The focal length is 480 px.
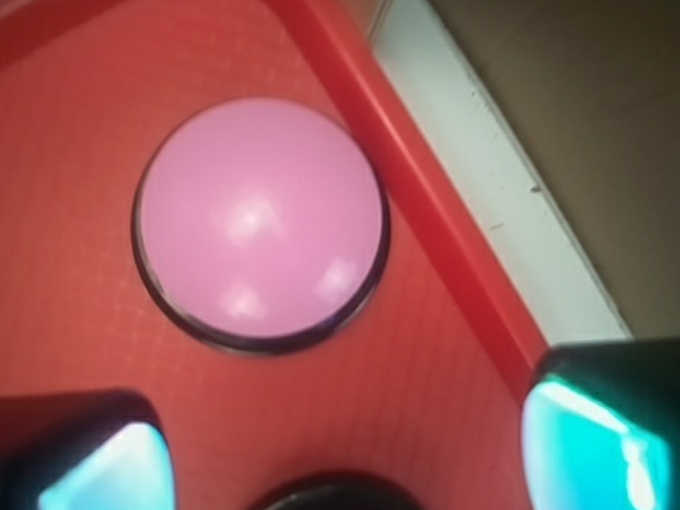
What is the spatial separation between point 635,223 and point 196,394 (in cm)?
16.2

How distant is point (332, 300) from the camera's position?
0.453 feet

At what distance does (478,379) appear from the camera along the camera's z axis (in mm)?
178

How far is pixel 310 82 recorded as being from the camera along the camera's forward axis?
0.174 m

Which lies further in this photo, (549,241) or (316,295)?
(549,241)

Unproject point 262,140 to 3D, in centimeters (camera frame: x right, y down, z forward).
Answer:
(-2.2, -3.3, 13.7)

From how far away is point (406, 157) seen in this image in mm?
161

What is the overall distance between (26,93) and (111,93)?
0.029m

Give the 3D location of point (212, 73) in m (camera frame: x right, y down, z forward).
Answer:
(-0.045, -0.065, 0.169)

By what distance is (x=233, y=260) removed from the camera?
0.133 meters

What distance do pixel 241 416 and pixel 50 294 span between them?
7.6cm

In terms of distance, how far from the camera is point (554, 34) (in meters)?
0.145

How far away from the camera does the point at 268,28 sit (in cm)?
17.3

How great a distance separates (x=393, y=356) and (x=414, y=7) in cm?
13.6

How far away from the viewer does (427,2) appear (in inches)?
7.32

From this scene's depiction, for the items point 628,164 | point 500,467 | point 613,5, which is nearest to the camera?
point 613,5

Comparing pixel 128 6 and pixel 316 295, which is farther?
pixel 128 6

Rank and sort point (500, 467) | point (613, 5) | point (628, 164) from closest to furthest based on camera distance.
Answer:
point (613, 5) → point (628, 164) → point (500, 467)

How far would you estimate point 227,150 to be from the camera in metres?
0.135

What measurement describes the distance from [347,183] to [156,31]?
3.70 inches

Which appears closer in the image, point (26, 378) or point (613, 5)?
point (613, 5)

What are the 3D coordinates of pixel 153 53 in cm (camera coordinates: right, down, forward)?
(-6.6, -7.1, 16.6)

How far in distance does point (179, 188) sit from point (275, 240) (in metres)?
0.030
